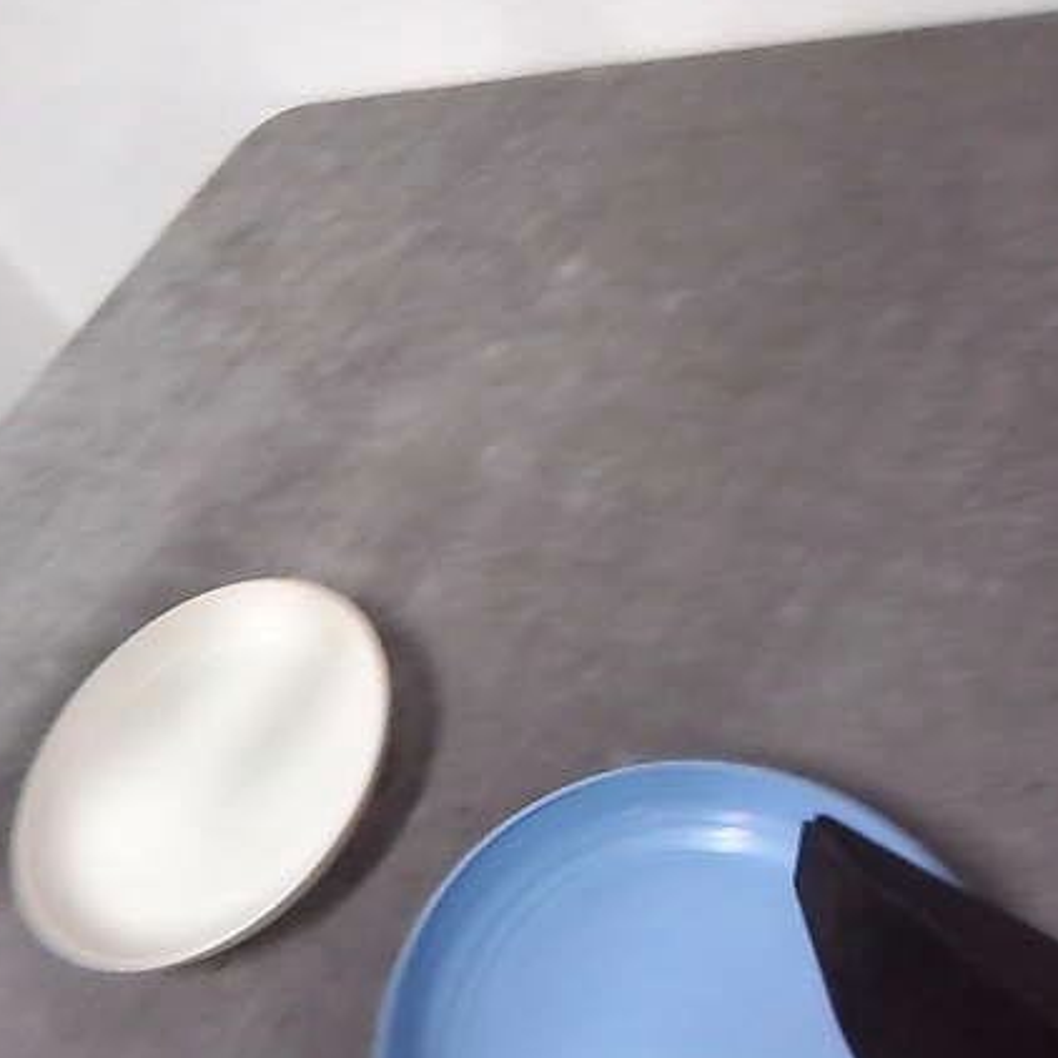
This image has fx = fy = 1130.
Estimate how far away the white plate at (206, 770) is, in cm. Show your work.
Physical size ≈ 20.0 cm
Edges: (41, 941), (365, 616)
Size in pixels = √((365 - 41)² + (941 - 616)²) = 459 px
Depth = focal length · physical size / size in pixels = 1130 · 20.0 / 459 = 49.2 cm
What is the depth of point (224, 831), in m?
0.511
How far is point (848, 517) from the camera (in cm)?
46.1
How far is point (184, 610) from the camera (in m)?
0.591
